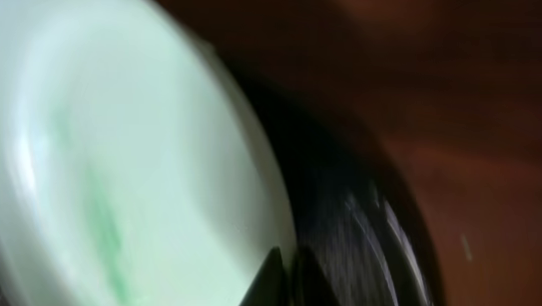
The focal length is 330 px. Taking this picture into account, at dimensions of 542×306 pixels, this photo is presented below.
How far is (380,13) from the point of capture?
16.2 cm

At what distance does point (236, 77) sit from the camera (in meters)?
0.174

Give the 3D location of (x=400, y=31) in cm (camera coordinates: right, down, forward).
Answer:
(6.6, -6.2, 16.2)

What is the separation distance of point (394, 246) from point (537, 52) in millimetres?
120

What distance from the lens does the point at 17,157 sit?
157 mm

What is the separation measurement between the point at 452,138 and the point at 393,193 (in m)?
0.041

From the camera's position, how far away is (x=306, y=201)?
172mm

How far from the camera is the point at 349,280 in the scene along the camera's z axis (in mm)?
171

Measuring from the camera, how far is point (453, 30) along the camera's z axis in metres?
0.158

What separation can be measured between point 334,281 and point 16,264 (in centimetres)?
16.2

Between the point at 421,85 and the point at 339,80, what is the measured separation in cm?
4.2

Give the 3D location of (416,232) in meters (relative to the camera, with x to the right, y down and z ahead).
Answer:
(0.077, 0.042, 0.166)

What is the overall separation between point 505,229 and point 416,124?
0.071 m

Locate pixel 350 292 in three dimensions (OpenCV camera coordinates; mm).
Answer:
(43, 75, 171)

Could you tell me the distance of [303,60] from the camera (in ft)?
0.556

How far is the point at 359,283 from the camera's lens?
0.170 meters

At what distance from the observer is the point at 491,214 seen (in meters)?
0.160

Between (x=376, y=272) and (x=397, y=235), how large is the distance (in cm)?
2.3
